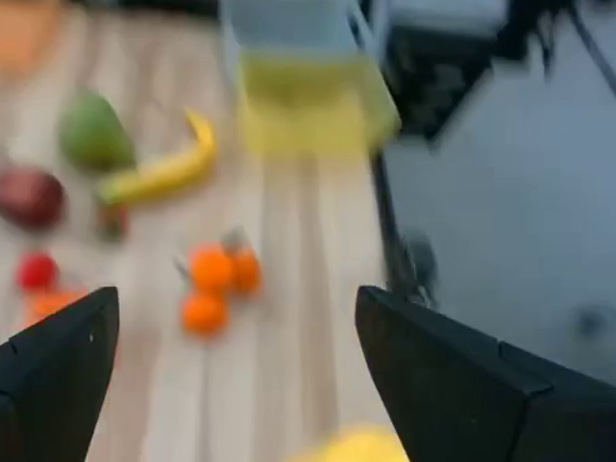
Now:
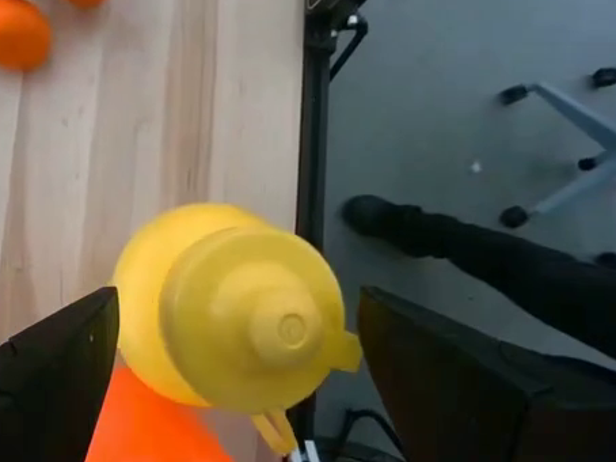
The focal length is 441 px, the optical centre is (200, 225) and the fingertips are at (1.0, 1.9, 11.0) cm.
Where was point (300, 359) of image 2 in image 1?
out of view
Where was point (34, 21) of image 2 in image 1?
[219, 305]
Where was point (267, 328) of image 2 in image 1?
out of view
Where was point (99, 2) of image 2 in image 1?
[254, 288]
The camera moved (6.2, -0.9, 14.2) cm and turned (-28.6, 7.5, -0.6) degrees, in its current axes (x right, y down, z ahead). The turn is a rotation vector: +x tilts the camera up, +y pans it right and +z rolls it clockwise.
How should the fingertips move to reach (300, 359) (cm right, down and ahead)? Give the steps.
Match in image 1: out of view, so can't triangulate
Depth by eye ≈ 9.9 cm
Right of the camera = (x - centre x) · depth / focal length = (300 - 200) · 9.9 / 441 = 2.2 cm
Down from the camera = (y - centre y) · depth / focal length = (359 - 225) · 9.9 / 441 = 3.0 cm
From the fingertips = (right, down, depth) - fingertips = (2.2, 3.0, 9.9) - (1.0, 1.9, 11.0) = (1.2, 1.1, -1.1) cm
Between the fingers? yes
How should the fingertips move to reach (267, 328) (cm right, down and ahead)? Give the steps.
Match in image 1: out of view, so can't triangulate
Depth by eye ≈ 9.6 cm
Right of the camera = (x - centre x) · depth / focal length = (267 - 200) · 9.6 / 441 = 1.5 cm
Down from the camera = (y - centre y) · depth / focal length = (328 - 225) · 9.6 / 441 = 2.2 cm
From the fingertips = (right, down, depth) - fingertips = (1.5, 2.2, 9.6) - (1.0, 1.9, 11.0) = (0.5, 0.3, -1.4) cm
Between the fingers? yes
